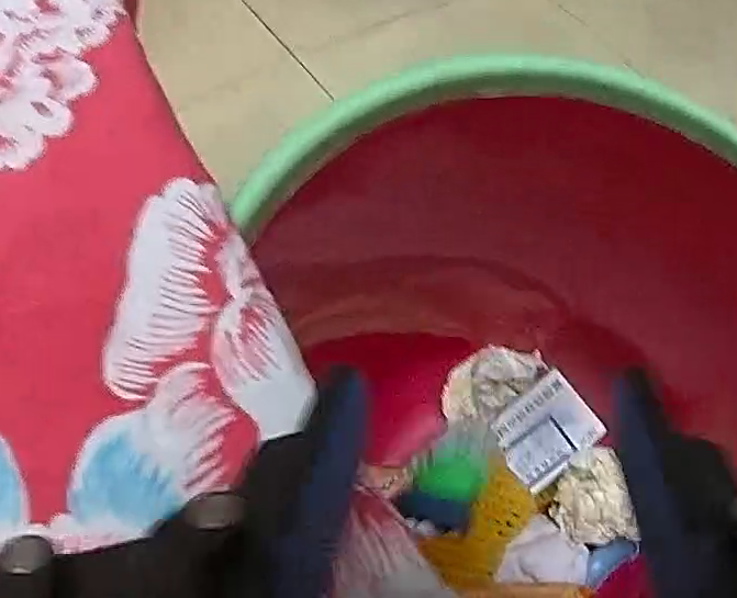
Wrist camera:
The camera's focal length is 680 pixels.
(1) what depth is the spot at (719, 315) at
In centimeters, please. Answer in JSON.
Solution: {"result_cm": 26.5}
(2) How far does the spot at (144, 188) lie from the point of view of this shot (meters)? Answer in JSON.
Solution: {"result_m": 0.183}
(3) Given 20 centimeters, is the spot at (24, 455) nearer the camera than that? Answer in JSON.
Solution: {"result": true}
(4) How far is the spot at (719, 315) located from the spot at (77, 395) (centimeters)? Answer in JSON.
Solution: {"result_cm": 24.9}
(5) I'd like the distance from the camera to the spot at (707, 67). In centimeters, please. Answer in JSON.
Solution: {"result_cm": 109.2}
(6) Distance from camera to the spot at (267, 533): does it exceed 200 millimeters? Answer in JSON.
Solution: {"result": false}
